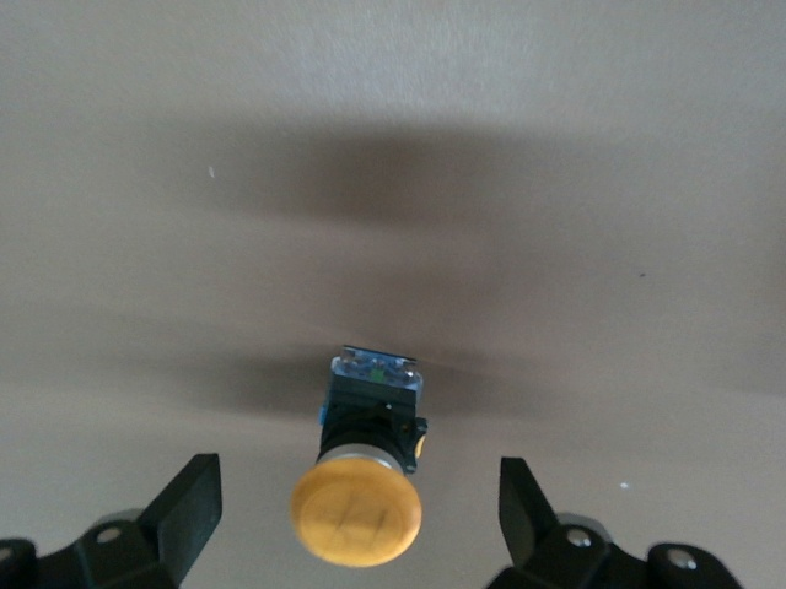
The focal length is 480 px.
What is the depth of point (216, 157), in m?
0.18
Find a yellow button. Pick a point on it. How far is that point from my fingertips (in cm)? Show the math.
Where the fingertips would meet: at (364, 469), depth ~ 16.4 cm
Yellow button: at (356, 514), depth ~ 13.5 cm
Ahead = object depth - fingertip depth = 13.5 - 16.4 = -2.9 cm
Right of the fingertips ~ 0.0 cm
Down from the fingertips ~ 0.2 cm
Total distance = sqrt(ahead**2 + right**2 + down**2) = sqrt((-2.9)**2 + 0.0**2 + 0.2**2) = 2.9 cm
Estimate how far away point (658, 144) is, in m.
0.17
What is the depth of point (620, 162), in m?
0.17
